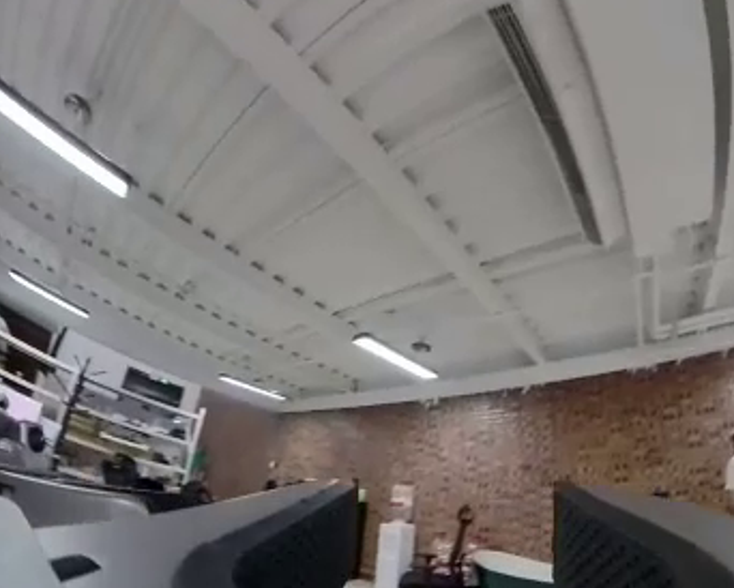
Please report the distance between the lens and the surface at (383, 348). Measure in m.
roughly 3.176 m
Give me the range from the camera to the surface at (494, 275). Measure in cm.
roughly 250.0 cm
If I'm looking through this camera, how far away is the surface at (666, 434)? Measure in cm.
roughly 209.0 cm
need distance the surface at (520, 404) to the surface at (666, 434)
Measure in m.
roughly 1.684 m
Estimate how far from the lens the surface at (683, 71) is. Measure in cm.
roughly 70.8 cm
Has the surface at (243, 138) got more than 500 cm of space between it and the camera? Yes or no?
no
